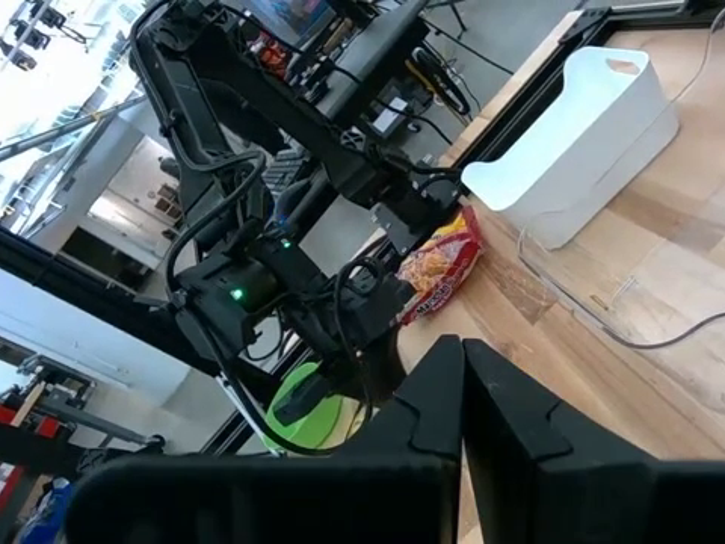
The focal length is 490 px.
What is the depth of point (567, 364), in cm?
41.3
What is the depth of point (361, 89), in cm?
109.6
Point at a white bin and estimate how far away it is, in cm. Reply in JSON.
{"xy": [606, 126], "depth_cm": 43.8}
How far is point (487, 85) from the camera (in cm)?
327.2
